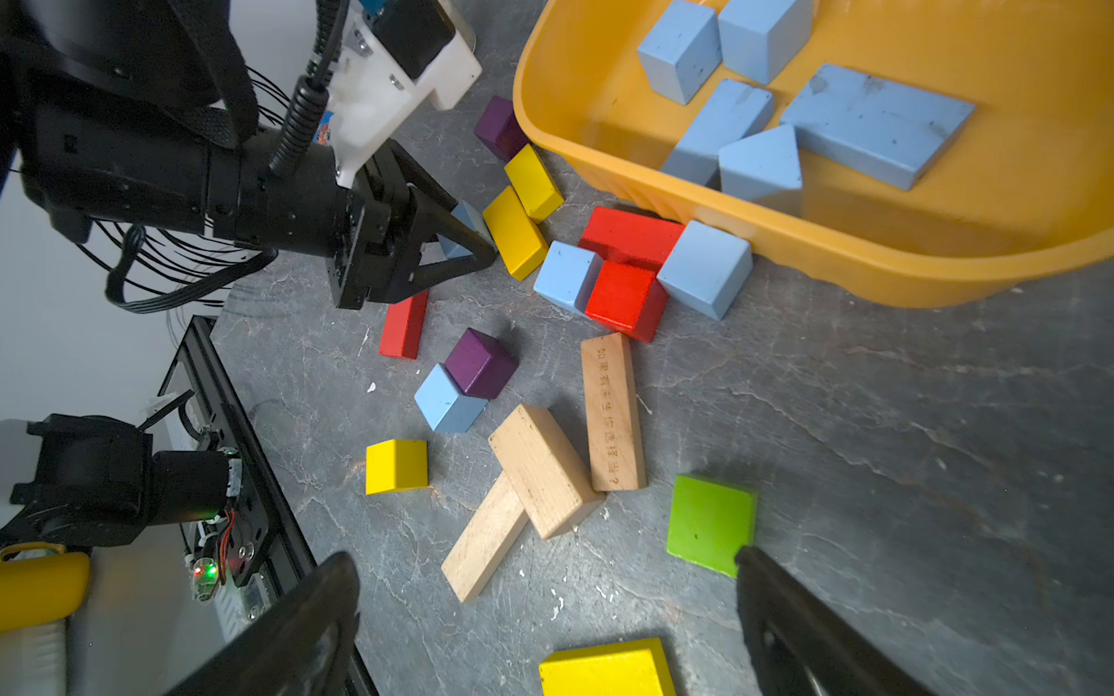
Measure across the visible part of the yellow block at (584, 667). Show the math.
Physical span: about 6.2 cm
Edge pixels: (539, 667), (668, 667)
Span in the image = 668 - 539 = 129 px
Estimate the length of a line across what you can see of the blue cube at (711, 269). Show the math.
Physical span: about 3.5 cm
Edge pixels: (674, 247), (741, 288)
Span in the image = sqrt((741 - 674)^2 + (288 - 247)^2) = 79 px
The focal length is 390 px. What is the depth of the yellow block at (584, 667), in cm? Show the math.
Depth = focal length * physical span / span in the image = 390 * 6.2 / 129 = 18.7 cm
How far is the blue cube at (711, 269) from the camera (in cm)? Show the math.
Depth = focal length * physical span / span in the image = 390 * 3.5 / 79 = 17.3 cm
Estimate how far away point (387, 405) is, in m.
0.316
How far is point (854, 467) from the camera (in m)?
0.158
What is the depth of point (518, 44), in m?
0.326
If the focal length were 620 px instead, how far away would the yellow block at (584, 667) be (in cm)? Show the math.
Depth = focal length * physical span / span in the image = 620 * 6.2 / 129 = 29.8 cm
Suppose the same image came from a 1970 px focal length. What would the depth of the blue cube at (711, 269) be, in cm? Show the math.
Depth = focal length * physical span / span in the image = 1970 * 3.5 / 79 = 87.3 cm
